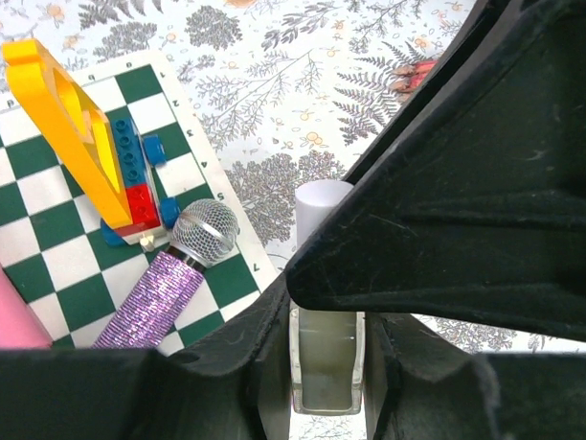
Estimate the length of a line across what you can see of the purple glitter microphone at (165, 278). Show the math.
True size ≈ 3.9 cm
Edge pixels: (148, 267), (192, 297)
Size in the image = √((192 − 148)² + (297 − 267)²) = 53 px
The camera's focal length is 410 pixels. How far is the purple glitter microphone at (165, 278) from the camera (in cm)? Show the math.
Depth = focal length × true size ÷ size in the image = 410 × 3.9 ÷ 53 = 30.2 cm
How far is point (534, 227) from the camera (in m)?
0.07
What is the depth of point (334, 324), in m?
0.11
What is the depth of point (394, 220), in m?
0.08
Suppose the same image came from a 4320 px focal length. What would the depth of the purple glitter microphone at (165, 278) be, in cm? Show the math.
Depth = focal length × true size ÷ size in the image = 4320 × 3.9 ÷ 53 = 317.9 cm
